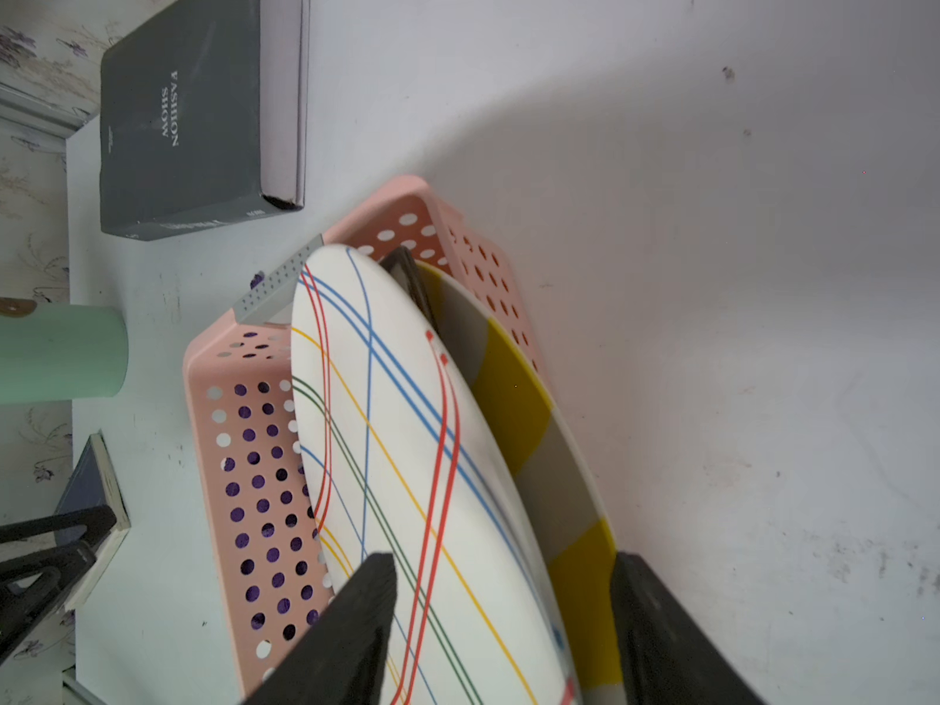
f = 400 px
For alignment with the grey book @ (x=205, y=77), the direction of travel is left.
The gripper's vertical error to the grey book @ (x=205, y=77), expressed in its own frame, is 5.1 inches up.
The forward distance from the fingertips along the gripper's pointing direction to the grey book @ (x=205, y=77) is 12.5 inches.
